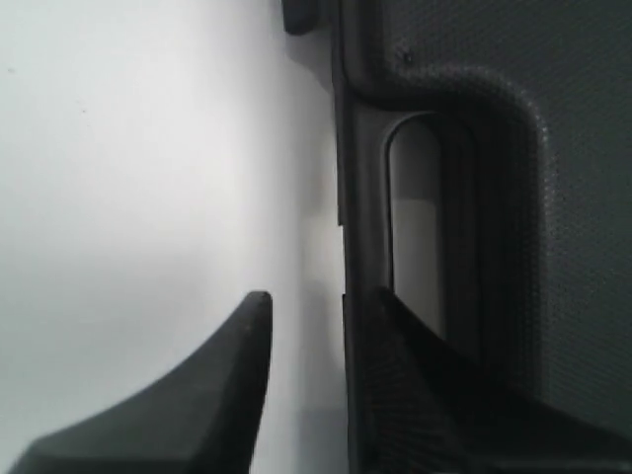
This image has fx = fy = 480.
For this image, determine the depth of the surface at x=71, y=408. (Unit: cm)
18 cm.
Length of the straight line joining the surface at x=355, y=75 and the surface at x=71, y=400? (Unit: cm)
15 cm.
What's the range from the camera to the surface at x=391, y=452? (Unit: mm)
91 mm.
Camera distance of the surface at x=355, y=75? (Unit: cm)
13 cm.
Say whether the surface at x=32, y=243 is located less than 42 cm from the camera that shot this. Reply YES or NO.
YES.
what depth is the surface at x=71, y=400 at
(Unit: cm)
18 cm.
